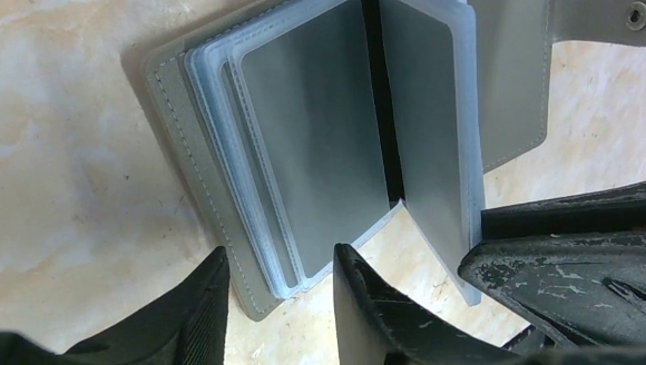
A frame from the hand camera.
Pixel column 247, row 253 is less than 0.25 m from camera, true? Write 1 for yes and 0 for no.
1
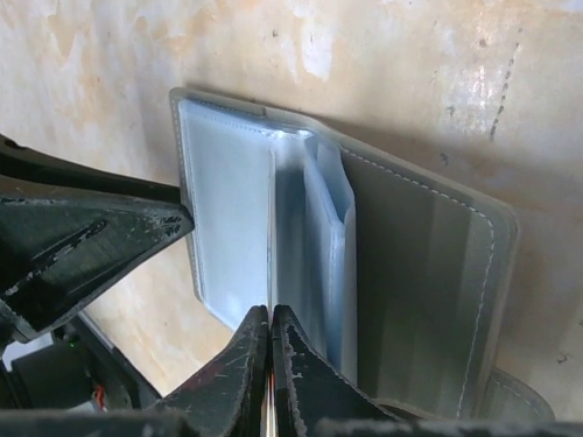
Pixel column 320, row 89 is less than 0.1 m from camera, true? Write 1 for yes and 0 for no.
0
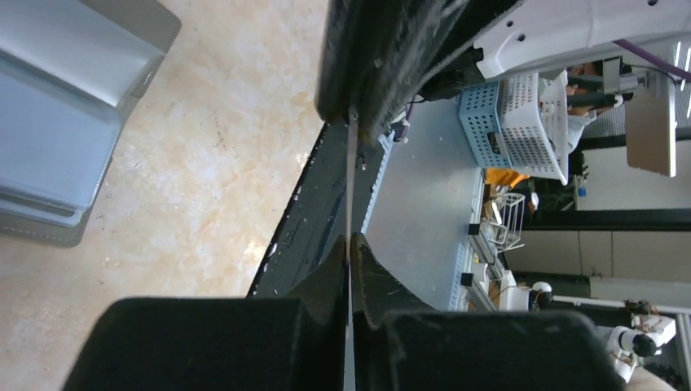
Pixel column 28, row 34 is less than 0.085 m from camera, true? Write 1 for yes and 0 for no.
0
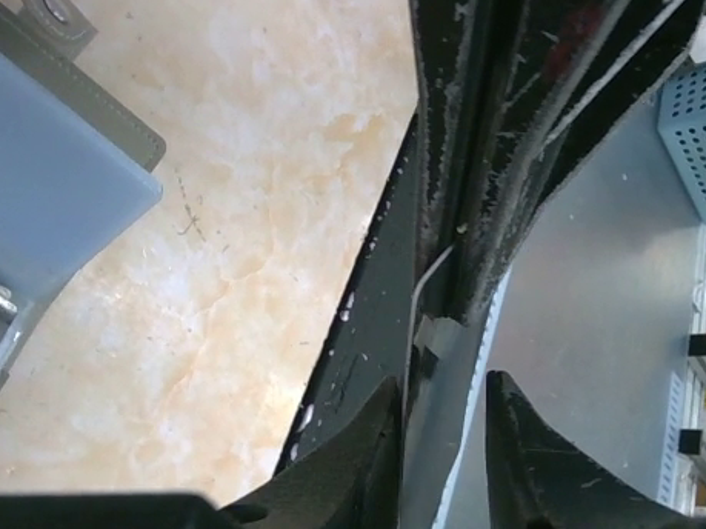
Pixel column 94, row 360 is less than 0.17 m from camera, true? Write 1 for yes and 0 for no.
0
